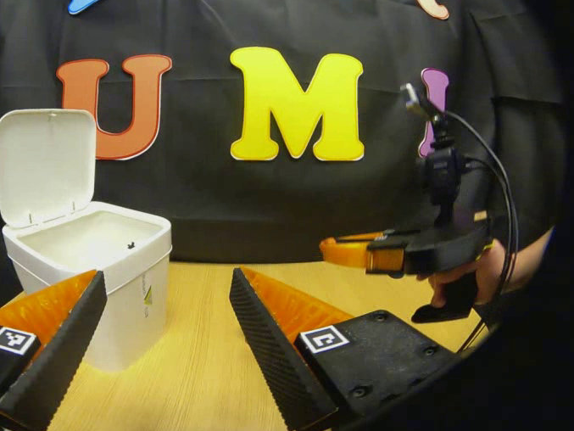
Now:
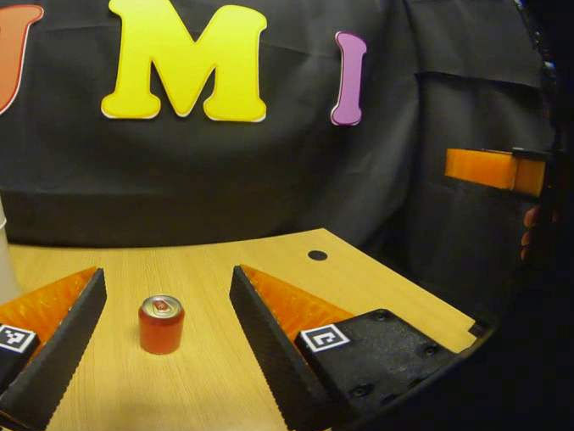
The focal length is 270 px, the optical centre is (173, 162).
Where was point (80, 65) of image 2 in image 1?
[207, 110]
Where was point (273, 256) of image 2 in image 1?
[360, 276]
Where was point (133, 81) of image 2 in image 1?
[256, 129]
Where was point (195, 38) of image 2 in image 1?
[304, 88]
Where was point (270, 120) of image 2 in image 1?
[367, 158]
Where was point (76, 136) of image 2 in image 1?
[206, 170]
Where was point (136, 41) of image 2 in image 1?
[257, 93]
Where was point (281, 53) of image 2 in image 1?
[375, 96]
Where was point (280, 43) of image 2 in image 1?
[374, 86]
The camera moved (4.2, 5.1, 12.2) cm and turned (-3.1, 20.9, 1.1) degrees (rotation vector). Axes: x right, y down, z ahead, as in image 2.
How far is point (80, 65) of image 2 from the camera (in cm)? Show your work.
Same point in image 1: (207, 110)
Lens distortion: too large to triangulate
Depth ≈ 46.8 cm
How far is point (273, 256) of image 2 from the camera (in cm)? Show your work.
Same point in image 1: (360, 276)
Lens distortion: too large to triangulate
Depth ≈ 57.4 cm
